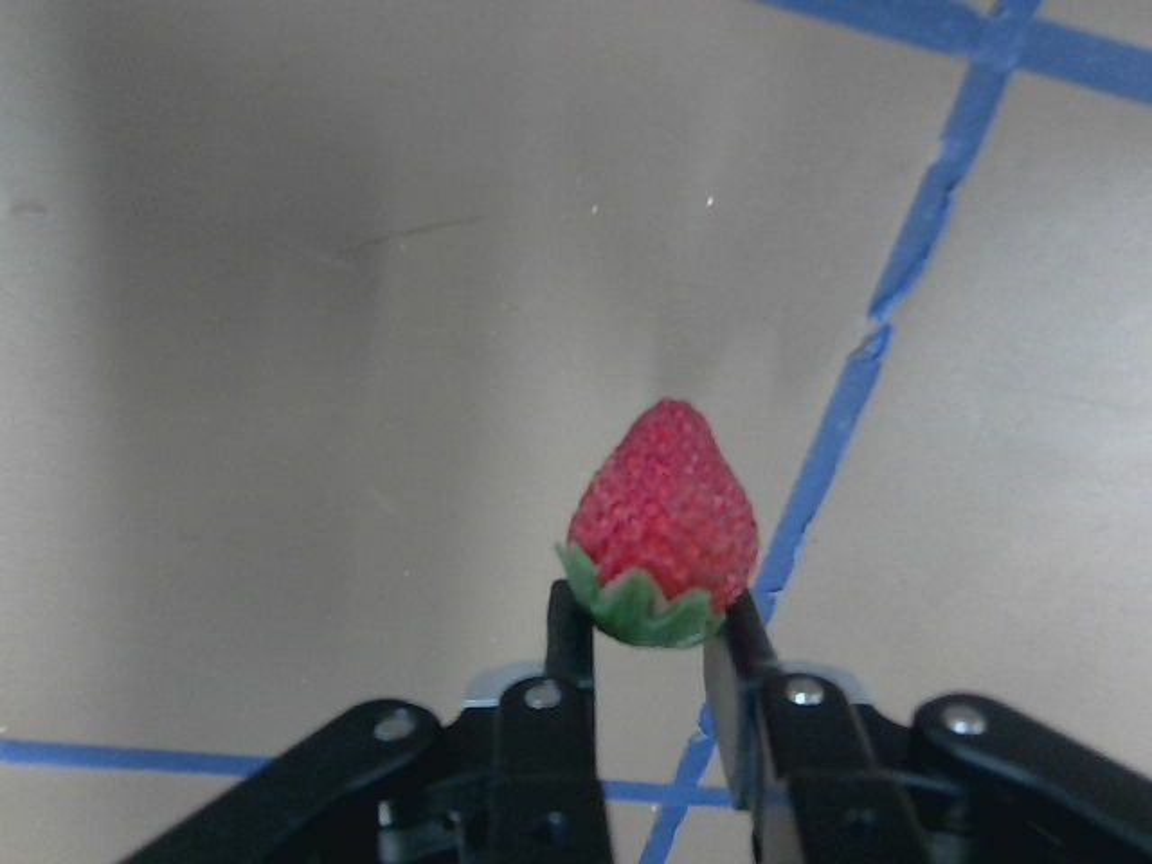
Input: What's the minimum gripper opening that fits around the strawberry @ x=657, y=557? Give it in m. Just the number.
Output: 0.033
